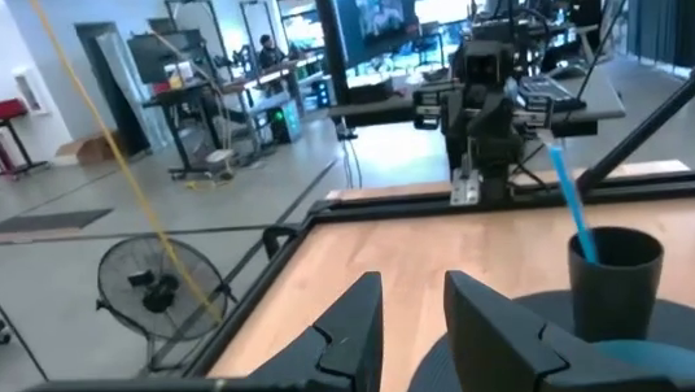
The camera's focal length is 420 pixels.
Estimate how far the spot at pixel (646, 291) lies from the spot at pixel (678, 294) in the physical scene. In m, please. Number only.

0.19

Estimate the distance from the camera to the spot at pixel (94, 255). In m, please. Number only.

3.34

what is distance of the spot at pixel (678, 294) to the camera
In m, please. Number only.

0.46

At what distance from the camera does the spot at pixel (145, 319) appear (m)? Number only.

1.88

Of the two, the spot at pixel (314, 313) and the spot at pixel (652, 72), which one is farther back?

spot at pixel (652, 72)

